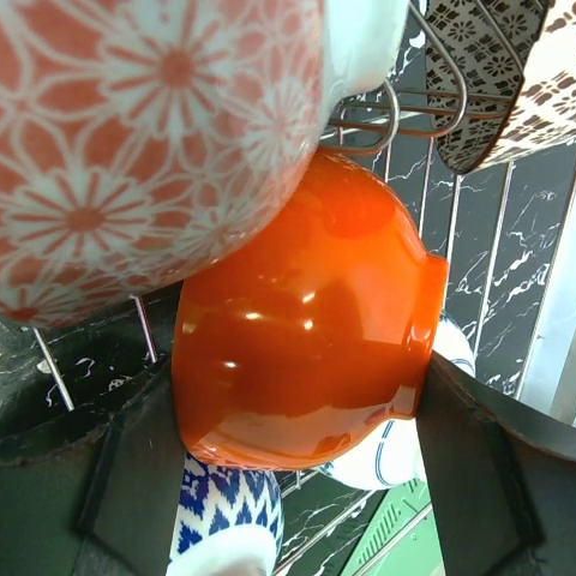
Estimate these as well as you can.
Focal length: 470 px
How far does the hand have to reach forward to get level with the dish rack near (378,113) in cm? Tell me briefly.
Around 13.5 cm forward.
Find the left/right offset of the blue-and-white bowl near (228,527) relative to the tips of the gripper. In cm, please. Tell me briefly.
Maybe 2.7 cm to the left.
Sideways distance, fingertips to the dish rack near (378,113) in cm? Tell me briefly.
My estimate is 3.6 cm to the right.
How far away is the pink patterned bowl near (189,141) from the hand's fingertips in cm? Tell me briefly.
Looks like 10.7 cm.
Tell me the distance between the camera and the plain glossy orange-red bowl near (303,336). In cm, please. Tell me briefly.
I'd say 11.0 cm.
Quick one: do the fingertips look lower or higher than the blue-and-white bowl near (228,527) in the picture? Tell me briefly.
The fingertips are higher in the picture.
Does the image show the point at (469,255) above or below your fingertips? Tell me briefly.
The point at (469,255) appears above the fingertips in the image.
